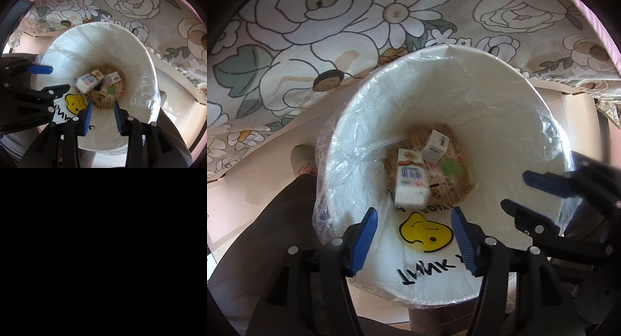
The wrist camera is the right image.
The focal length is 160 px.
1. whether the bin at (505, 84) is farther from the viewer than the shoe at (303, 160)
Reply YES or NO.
NO
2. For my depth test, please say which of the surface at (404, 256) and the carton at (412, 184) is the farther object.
the carton at (412, 184)
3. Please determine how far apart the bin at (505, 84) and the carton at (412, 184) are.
0.184 m
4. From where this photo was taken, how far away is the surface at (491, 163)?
0.265 m
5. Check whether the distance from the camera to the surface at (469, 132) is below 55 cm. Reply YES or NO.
YES
